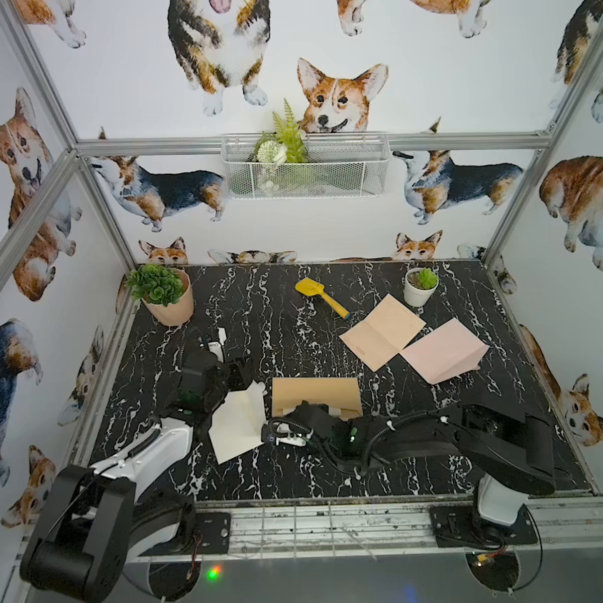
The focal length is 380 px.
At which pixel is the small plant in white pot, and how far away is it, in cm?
(419, 283), 106.1 cm
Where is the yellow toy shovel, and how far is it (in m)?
(310, 288), 1.151 m
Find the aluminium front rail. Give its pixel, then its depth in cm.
(315, 530), 76.6 cm
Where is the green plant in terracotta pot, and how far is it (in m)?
(166, 293), 0.960 m
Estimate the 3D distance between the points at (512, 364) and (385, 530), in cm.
54.7
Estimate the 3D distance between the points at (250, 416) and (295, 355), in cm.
20.5
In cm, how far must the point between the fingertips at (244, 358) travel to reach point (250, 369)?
5.3
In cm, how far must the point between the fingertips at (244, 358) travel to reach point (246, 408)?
13.9
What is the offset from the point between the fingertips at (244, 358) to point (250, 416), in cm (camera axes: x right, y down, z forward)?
1.3, 14.1, 1.1
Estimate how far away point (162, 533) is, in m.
0.601
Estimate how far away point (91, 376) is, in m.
1.032
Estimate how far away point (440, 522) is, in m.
0.759
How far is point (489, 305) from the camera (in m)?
1.139
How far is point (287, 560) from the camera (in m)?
0.740
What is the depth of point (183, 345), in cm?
104.7
